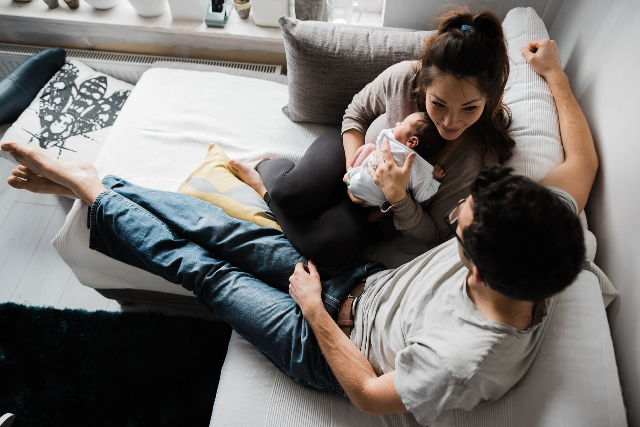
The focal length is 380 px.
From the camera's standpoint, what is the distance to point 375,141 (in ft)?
4.43

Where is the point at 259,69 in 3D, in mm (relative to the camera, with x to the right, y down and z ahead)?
(-341, -808, 2115)

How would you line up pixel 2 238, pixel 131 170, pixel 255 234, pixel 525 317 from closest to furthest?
pixel 525 317
pixel 255 234
pixel 131 170
pixel 2 238

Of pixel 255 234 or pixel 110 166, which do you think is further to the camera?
pixel 110 166

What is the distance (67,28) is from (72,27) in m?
0.04

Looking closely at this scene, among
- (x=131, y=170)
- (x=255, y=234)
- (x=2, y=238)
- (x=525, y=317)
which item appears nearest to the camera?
(x=525, y=317)

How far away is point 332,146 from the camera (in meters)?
1.47

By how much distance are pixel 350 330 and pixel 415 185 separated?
501 mm

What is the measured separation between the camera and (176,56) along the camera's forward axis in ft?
7.18

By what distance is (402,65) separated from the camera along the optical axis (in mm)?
1293

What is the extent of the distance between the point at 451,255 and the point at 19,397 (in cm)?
177

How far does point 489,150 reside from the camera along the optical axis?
3.89ft

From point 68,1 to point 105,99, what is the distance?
22.5 inches

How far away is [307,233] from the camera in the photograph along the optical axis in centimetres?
130

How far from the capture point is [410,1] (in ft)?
5.55

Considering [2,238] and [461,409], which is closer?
[461,409]

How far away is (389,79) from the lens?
1.29m

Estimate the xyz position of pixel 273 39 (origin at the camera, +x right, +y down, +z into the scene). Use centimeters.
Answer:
(-25, -92, 199)

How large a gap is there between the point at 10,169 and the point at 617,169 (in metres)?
2.81

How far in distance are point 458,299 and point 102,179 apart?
4.39 ft

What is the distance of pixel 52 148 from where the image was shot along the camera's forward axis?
5.90 ft

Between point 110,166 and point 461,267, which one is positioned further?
point 110,166

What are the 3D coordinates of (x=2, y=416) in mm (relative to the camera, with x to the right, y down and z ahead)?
(-1160, 741, 1376)
